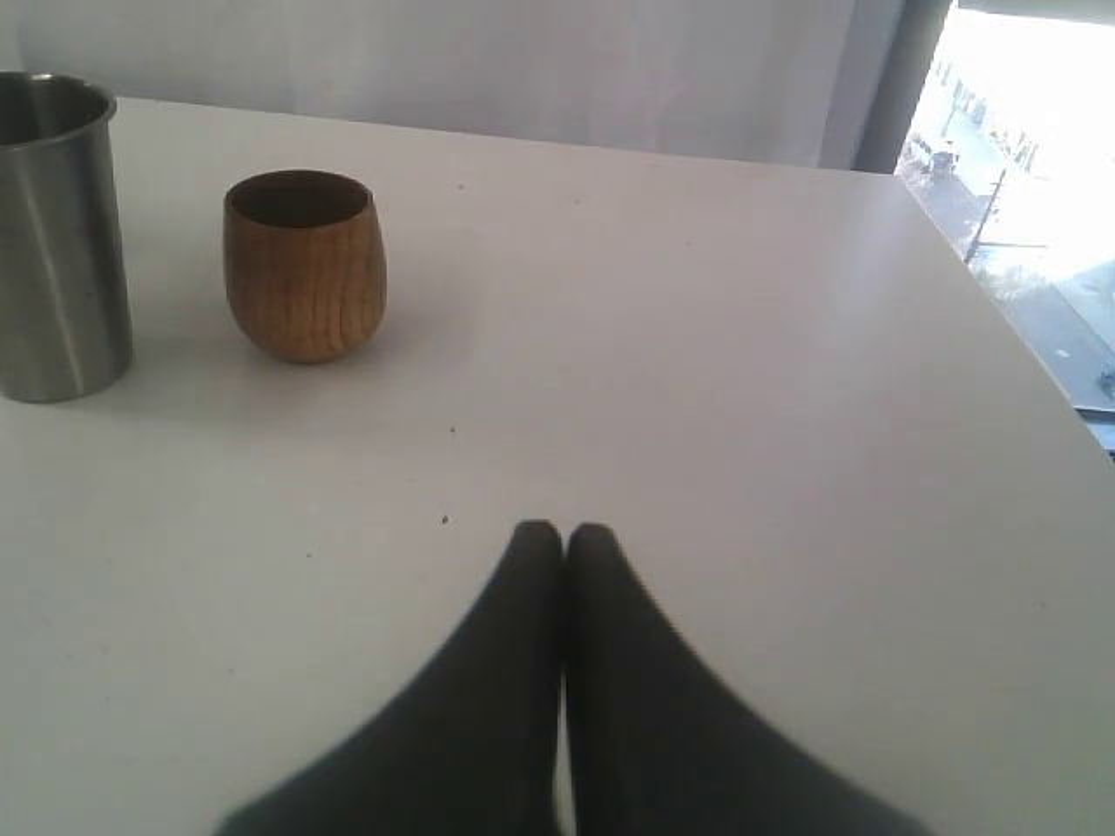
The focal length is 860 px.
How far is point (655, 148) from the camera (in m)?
0.803
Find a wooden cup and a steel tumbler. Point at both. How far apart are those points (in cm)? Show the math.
Wooden cup: at (304, 242), depth ≈ 41.1 cm
Steel tumbler: at (63, 295), depth ≈ 37.6 cm
Gap in the image plane ≈ 9.8 cm
Depth gap = 41.1 - 37.6 = 3.5 cm
Total distance = √(gap in the image plane² + depth gap²) = √(9.8² + 3.5²) = 10.4 cm
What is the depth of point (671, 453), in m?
0.421
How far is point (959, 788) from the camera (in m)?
0.292
